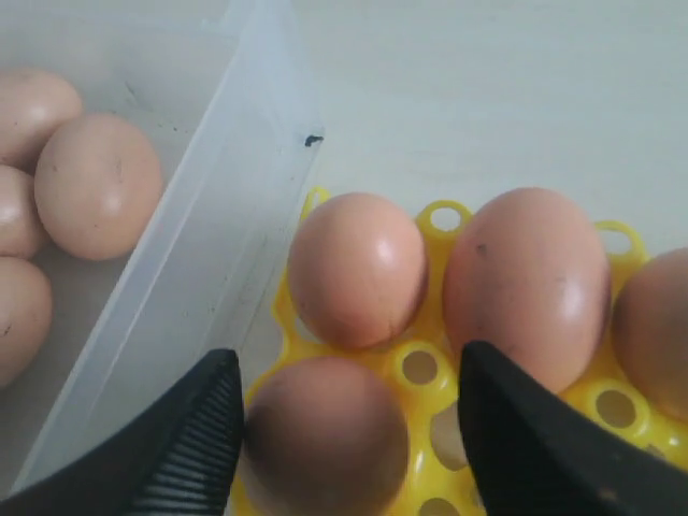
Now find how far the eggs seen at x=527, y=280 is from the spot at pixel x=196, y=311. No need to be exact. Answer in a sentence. The eggs seen at x=527, y=280 lie at a distance from the spot at pixel x=196, y=311 of about 11 centimetres.
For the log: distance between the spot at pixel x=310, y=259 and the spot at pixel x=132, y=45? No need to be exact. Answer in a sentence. The spot at pixel x=310, y=259 and the spot at pixel x=132, y=45 are 13 centimetres apart.
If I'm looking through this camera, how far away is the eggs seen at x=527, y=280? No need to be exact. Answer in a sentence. The eggs seen at x=527, y=280 are at a depth of 13 centimetres.
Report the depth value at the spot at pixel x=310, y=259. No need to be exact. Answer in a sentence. The estimated depth of the spot at pixel x=310, y=259 from the camera is 14 centimetres.
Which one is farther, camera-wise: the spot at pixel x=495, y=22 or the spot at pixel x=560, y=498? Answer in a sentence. Between the spot at pixel x=495, y=22 and the spot at pixel x=560, y=498, the greater distance from the camera belongs to the spot at pixel x=495, y=22.
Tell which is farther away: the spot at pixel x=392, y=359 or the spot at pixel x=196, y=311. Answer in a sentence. Of the spot at pixel x=392, y=359 and the spot at pixel x=196, y=311, the camera is farther from the spot at pixel x=196, y=311.
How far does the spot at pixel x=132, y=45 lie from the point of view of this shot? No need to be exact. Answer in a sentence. The distance between the camera and the spot at pixel x=132, y=45 comes out to 21 centimetres.
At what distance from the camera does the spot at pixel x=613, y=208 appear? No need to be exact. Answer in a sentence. The spot at pixel x=613, y=208 appears at a camera distance of 21 centimetres.
